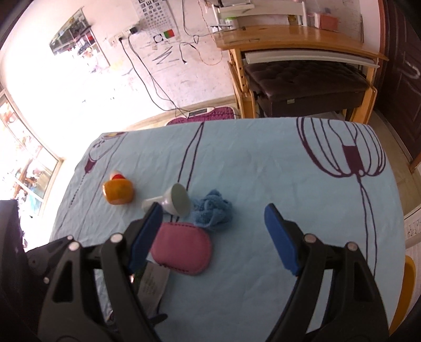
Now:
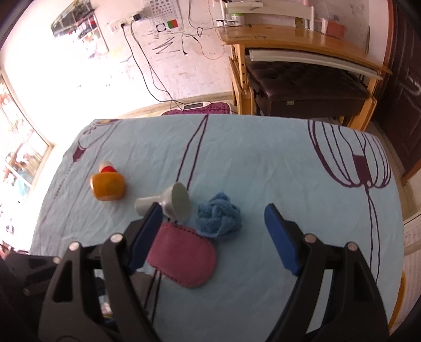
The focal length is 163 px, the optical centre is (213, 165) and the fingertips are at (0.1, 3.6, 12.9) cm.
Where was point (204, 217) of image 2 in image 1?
[198, 210]
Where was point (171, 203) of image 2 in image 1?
[171, 201]
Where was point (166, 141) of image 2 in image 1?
[167, 149]
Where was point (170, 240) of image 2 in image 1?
[171, 234]
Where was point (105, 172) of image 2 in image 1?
[115, 179]
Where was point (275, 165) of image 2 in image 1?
[264, 163]
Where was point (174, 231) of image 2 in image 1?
[174, 226]
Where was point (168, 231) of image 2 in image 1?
[169, 227]
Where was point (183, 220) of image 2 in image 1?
[183, 216]
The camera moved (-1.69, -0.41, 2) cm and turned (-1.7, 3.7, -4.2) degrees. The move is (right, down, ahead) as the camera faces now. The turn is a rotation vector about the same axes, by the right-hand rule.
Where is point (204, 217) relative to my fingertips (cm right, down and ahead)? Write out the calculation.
In image 1: (198, 210)
Lens distortion: small
Corrected for the turn = (198, 210) rotated by (1.7, -3.7, 4.2) degrees = (184, 204)
Disparity in x = 184 − 204 = -20 px
Pixels from centre = 184 − 213 = -29 px
Depth = (focal length × move right − pixels from centre × move ahead) ÷ disparity = (163 × (-1.69) − (-29) × 2) ÷ (-20) = (-275.47 − (-58)) ÷ (-20) = -217.47 ÷ (-20) = 10.9 cm
Right of the camera = (x − centre x) × depth ÷ focal length = (204 − 213) × 10.9 ÷ 163 = -0.6 cm
Down from the camera = (y − centre y) × depth ÷ focal length = (217 − 165) × 10.9 ÷ 163 = 3.5 cm
From the fingertips = (right, down, depth) − fingertips = (-0.6, 3.5, 10.9) − (0.1, 3.6, 12.9) = (-0.7, -0.1, -2.0) cm
Between the fingers? yes
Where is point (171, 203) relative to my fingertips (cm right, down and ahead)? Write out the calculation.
In image 1: (171, 201)
Lens distortion: small
Corrected for the turn = (171, 201) rotated by (1.7, -3.7, 4.2) degrees = (157, 193)
Disparity in x = 157 − 171 = -14 px
Pixels from centre = 157 − 213 = -56 px
Depth = (focal length × move right − pixels from centre × move ahead) ÷ disparity = (163 × (-1.69) − (-56) × 2) ÷ (-14) = (-275.47 − (-112)) ÷ (-14) = -163.47 ÷ (-14) = 11.7 cm
Right of the camera = (x − centre x) × depth ÷ focal length = (171 − 213) × 11.7 ÷ 163 = -3.0 cm
Down from the camera = (y − centre y) × depth ÷ focal length = (203 − 165) × 11.7 ÷ 163 = 2.7 cm
From the fingertips = (right, down, depth) − fingertips = (-3.0, 2.7, 11.7) − (0.1, 3.6, 12.9) = (-3.1, -0.9, -1.2) cm
Between the fingers? maybe
